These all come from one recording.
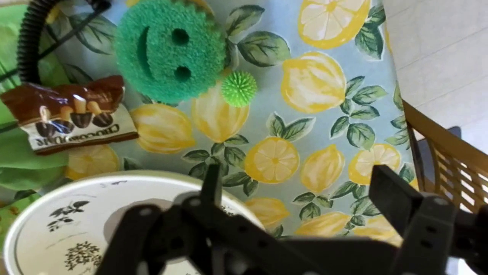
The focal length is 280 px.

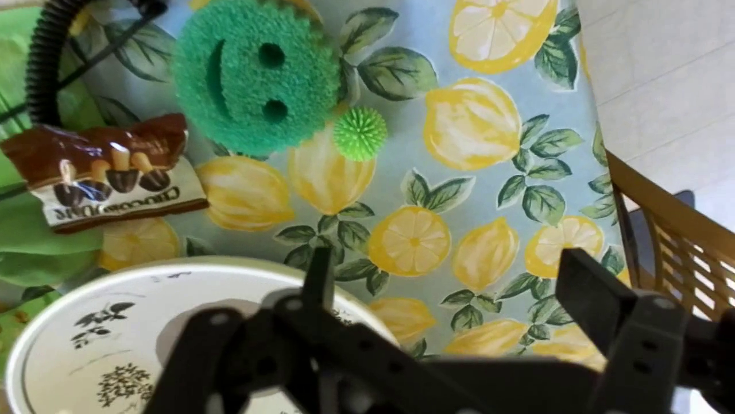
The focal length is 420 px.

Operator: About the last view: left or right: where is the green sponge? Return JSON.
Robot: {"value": "left"}
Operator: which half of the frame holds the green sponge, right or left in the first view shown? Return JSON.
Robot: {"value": "left"}
